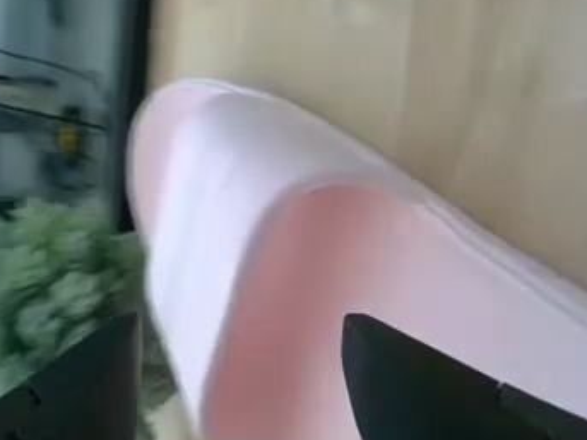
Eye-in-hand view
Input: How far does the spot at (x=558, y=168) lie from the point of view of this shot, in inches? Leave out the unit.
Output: 5.9
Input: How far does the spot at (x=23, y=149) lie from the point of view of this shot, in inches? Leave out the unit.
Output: 94.9
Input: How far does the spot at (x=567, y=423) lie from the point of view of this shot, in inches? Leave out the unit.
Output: 2.7
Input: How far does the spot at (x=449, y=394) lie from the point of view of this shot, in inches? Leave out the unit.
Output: 3.0
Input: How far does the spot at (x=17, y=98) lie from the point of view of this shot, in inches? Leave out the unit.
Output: 94.4
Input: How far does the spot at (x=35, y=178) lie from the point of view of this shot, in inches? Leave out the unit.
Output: 96.4
